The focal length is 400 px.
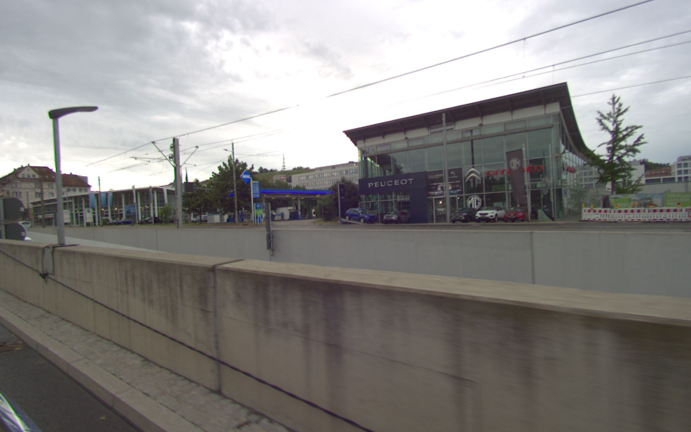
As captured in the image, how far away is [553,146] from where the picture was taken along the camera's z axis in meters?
39.1

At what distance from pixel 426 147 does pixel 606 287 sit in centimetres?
3836

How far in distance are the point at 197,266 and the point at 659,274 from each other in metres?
18.5

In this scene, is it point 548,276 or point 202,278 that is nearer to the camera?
point 548,276

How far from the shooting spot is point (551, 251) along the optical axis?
10.1 meters

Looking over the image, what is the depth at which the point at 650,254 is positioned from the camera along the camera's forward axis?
8929 millimetres

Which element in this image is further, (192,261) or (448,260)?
(192,261)

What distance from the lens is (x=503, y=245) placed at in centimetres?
1078

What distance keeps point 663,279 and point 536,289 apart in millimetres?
2513

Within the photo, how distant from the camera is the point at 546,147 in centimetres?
4420

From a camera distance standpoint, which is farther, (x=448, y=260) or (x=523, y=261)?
(x=448, y=260)

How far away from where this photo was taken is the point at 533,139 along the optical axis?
43844 mm

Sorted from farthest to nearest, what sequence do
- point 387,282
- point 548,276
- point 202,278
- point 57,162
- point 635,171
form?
1. point 635,171
2. point 202,278
3. point 387,282
4. point 548,276
5. point 57,162

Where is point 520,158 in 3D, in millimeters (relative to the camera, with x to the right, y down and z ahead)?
(15818, -5056, 36716)

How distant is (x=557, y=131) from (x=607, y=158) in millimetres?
6065

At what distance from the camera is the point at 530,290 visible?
10.4 m

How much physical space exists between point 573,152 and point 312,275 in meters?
42.0

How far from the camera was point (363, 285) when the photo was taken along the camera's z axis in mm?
13703

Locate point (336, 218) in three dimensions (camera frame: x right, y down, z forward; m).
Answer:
(-1.33, 0.31, 55.14)

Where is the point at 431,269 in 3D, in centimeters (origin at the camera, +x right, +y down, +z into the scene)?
(258, 156, 1208)

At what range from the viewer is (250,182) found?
59.4 meters

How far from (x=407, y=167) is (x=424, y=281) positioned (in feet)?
122

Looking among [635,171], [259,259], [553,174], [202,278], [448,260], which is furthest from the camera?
[635,171]
